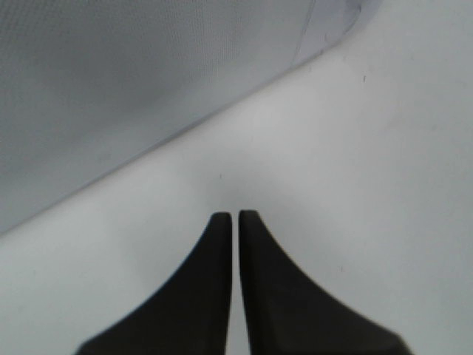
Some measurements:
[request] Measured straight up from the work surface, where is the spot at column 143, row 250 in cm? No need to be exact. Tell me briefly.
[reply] It's 0cm up.
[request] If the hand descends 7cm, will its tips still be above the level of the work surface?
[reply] yes
